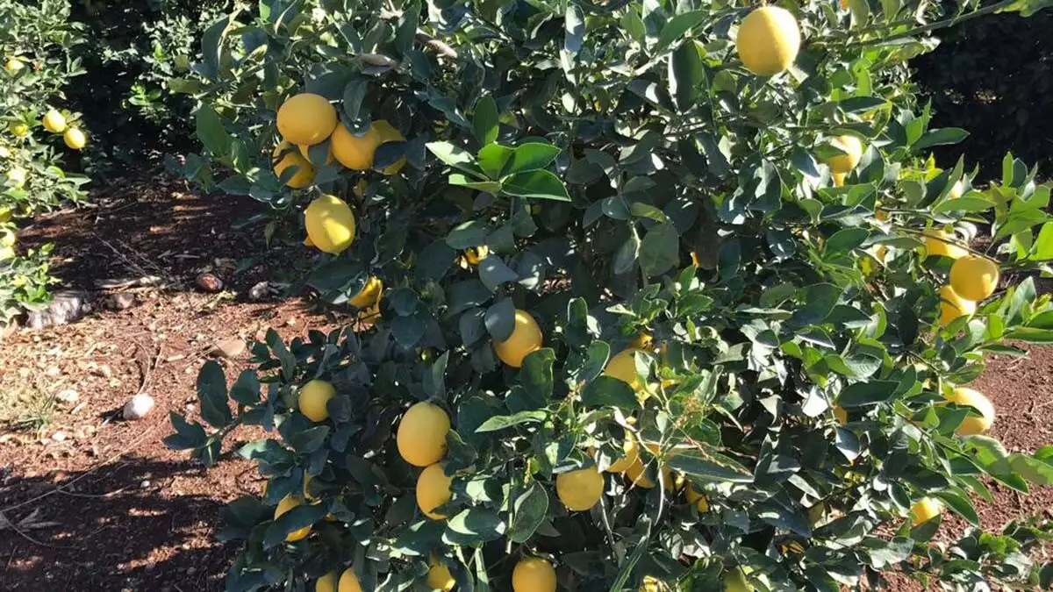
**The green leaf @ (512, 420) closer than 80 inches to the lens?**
Yes

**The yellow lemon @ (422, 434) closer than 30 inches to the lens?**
No

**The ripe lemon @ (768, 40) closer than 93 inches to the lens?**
Yes

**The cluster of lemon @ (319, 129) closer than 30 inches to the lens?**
No

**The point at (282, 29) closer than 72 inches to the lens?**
Yes

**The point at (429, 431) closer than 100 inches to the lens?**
Yes

